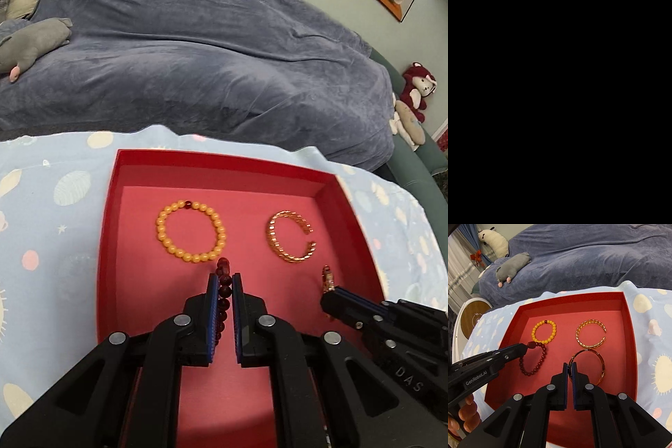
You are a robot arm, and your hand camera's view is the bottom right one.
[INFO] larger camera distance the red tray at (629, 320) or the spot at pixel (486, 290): the spot at pixel (486, 290)
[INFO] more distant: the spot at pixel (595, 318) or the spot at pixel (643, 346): the spot at pixel (595, 318)
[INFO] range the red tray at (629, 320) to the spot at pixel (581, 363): 100 millimeters
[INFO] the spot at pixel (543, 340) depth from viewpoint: 225 millimeters
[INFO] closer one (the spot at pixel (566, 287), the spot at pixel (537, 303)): the spot at pixel (537, 303)
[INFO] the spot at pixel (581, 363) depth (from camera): 168 millimeters
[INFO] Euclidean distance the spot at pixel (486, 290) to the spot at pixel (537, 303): 1097 millimeters
